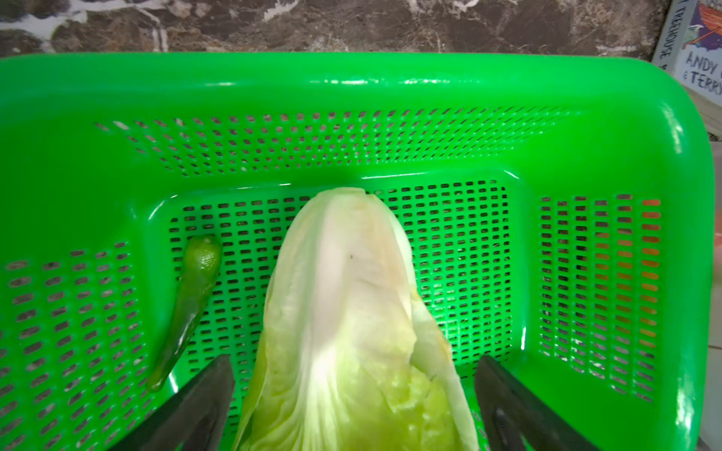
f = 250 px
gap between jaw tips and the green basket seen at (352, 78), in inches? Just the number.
4.2
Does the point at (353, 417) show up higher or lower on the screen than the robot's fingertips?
lower
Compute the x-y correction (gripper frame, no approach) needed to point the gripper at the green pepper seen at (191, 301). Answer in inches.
4.3 to the left, 1.4 down
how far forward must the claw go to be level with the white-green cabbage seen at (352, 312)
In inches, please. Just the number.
0.8
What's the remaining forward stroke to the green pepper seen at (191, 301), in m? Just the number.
0.074
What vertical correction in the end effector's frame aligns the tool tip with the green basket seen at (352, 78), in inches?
3.6 up
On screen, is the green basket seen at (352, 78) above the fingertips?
yes
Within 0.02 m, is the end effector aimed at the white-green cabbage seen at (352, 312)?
yes
